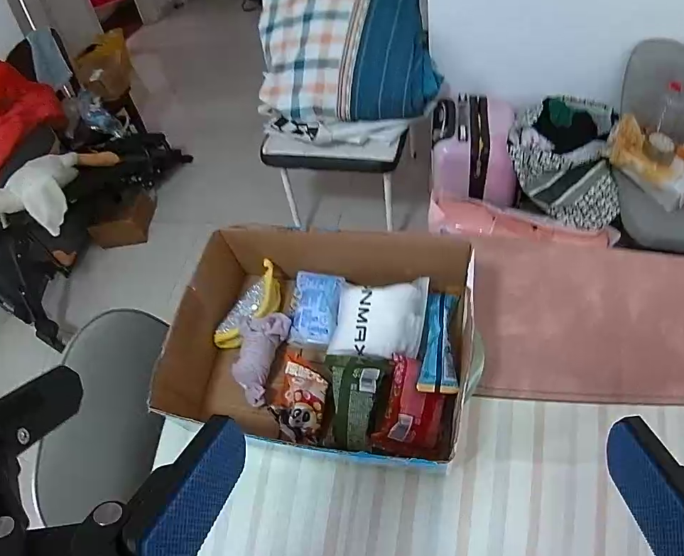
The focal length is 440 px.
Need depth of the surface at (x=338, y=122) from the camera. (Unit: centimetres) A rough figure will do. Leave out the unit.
118
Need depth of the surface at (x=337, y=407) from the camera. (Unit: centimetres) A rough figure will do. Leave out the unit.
45
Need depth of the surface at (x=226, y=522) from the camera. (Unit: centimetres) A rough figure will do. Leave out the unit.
46
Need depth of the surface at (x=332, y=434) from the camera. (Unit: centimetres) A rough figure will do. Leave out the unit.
45
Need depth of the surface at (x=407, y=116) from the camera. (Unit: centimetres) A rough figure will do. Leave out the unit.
114
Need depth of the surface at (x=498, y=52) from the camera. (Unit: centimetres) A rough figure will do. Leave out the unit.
106
